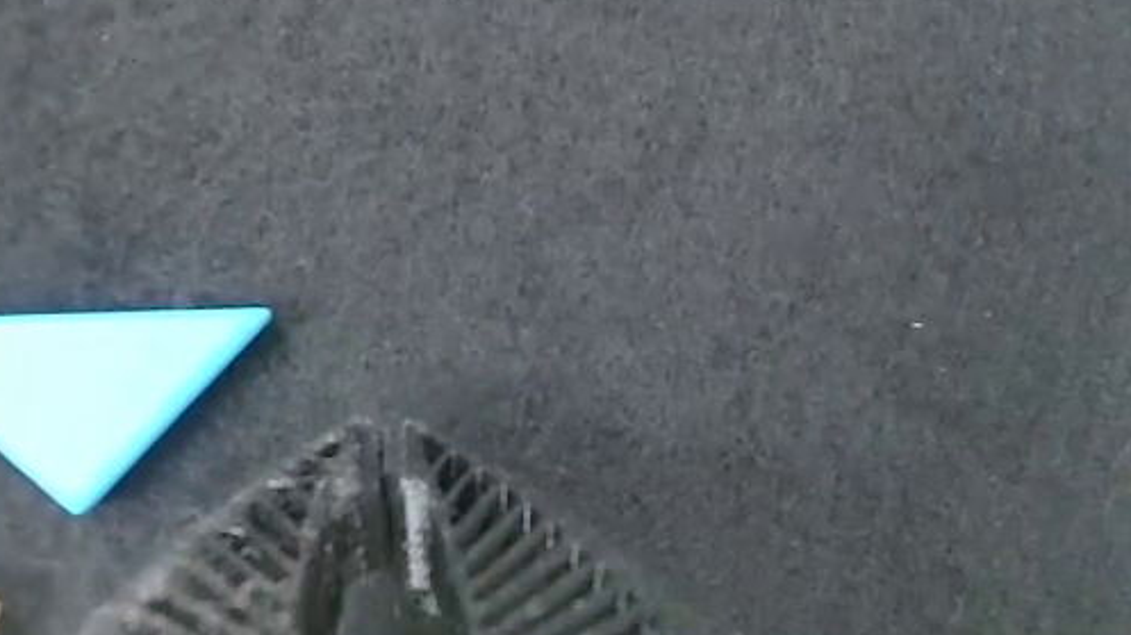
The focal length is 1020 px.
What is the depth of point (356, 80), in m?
0.141
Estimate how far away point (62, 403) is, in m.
0.126
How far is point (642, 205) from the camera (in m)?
0.147
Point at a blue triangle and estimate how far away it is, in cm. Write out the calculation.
Position in the image: (71, 383)
Opposite edges: (66, 313), (74, 514)
Apparent size = √((74 − 66)² + (514 − 313)²) = 201 px
Physical size ≈ 2.5 cm
Distance = focal length × physical size ÷ apparent size = 1020 × 2.5 ÷ 201 = 12.7 cm
